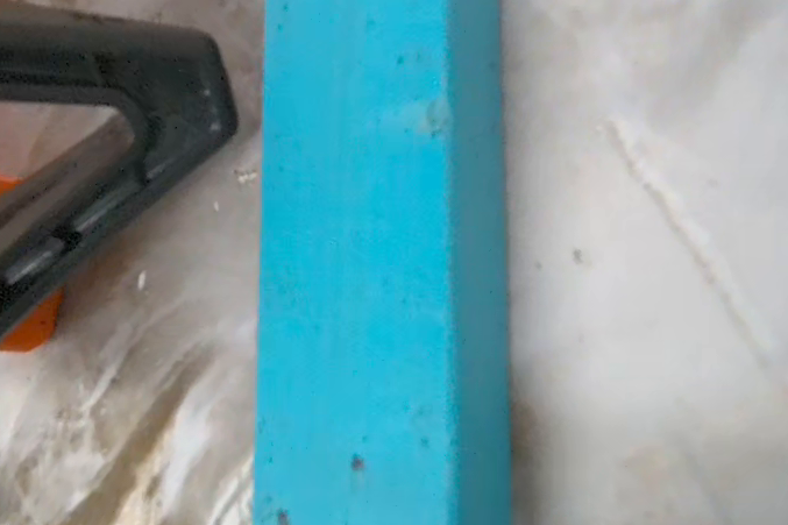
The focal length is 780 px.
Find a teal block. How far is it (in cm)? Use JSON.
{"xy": [384, 389], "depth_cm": 8.7}
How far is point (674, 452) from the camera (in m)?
0.085
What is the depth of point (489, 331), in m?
0.091
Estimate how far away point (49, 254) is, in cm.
11.4
